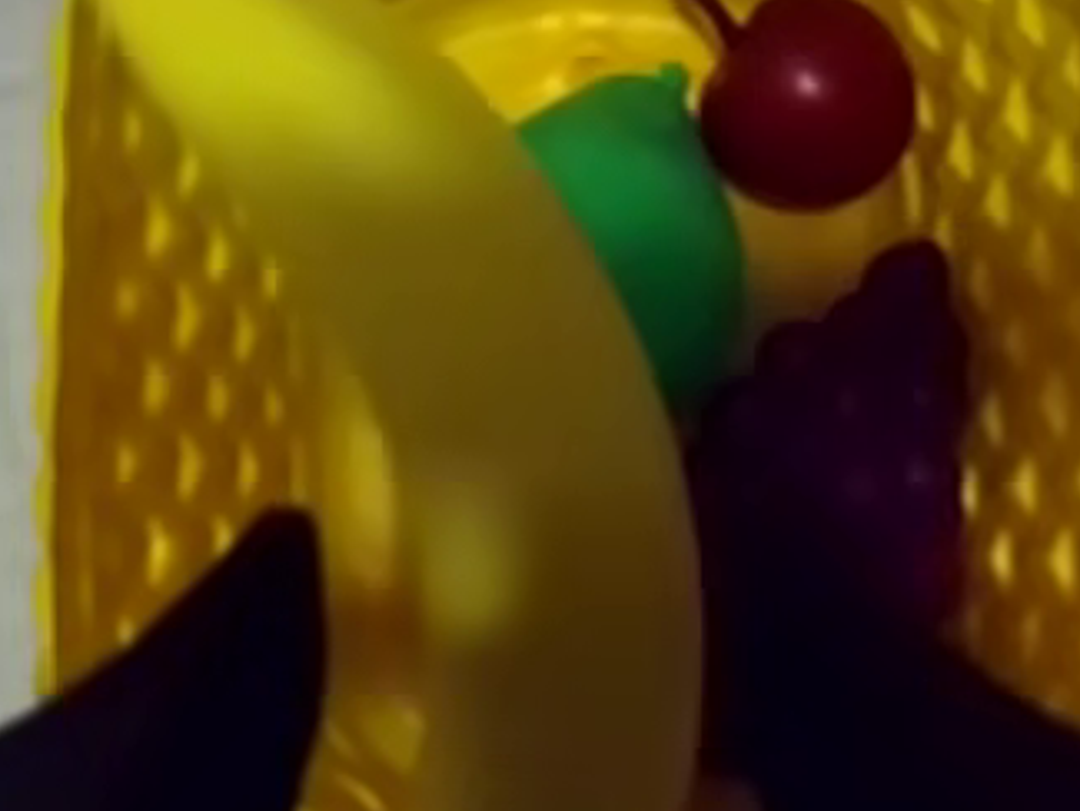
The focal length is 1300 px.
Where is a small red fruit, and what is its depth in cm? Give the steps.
Pixel: (805, 94)
Edge pixels: (710, 77), (900, 46)
Apparent size = sqrt((900 - 710)^2 + (77 - 46)^2) = 193 px
Actual size: about 4.0 cm
Distance = focal length * actual size / apparent size = 1300 * 4.0 / 193 = 26.9 cm
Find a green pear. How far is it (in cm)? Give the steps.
Pixel: (639, 214)
Edge pixels: (590, 85), (736, 343)
Apparent size = sqrt((736 - 590)^2 + (343 - 85)^2) = 296 px
Actual size: about 5.7 cm
Distance = focal length * actual size / apparent size = 1300 * 5.7 / 296 = 25.0 cm
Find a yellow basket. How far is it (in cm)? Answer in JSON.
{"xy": [1025, 34], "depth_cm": 23.3}
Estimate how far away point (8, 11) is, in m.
0.308
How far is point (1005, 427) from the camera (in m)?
0.241
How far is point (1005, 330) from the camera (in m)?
0.243
